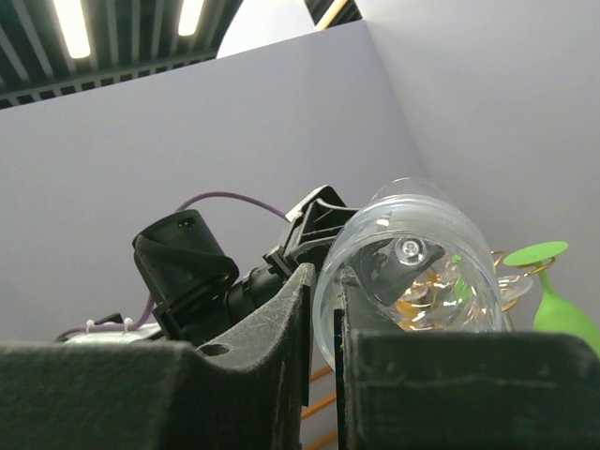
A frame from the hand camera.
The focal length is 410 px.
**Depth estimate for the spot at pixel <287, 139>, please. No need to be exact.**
Its depth is about 93 cm.

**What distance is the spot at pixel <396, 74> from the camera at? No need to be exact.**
Its depth is about 99 cm.

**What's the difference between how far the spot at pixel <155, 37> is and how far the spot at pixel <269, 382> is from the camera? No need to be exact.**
Close to 320 cm.

